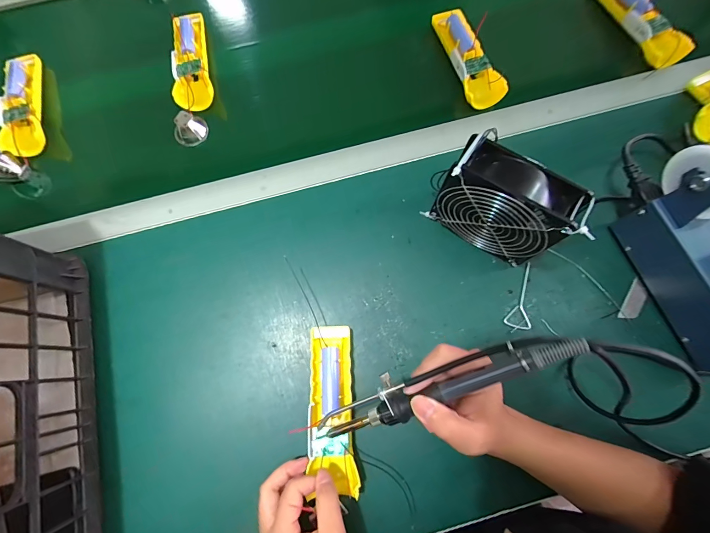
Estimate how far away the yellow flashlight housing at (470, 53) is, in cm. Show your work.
Opposite edges: (449, 10), (493, 106)
True size ≈ 14.5 cm
Size in the image = √((493 - 449)² + (106 - 10)²) = 106 px
Focal length ≈ 340 px
Distance = focal length · true size / size in the image = 340 · 14.5 / 106 = 46.5 cm
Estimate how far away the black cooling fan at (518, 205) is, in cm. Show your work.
Opposite edges: (462, 152), (593, 238)
True size ≈ 16.2 cm
Size in the image = √((593 - 462)² + (238 - 152)²) = 157 px
Distance = focal length · true size / size in the image = 340 · 16.2 / 157 = 35.1 cm
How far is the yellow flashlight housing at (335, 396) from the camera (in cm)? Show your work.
Opposite edges: (327, 326), (339, 495)
True size ≈ 17.4 cm
Size in the image = √((339 - 327)² + (495 - 326)²) = 169 px
Distance = focal length · true size / size in the image = 340 · 17.4 / 169 = 35.0 cm
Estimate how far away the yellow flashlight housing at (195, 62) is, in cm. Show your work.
Opposite edges: (182, 15), (195, 112)
True size ≈ 13.8 cm
Size in the image = √((195 - 182)² + (112 - 15)²) = 98 px
Distance = focal length · true size / size in the image = 340 · 13.8 / 98 = 47.9 cm
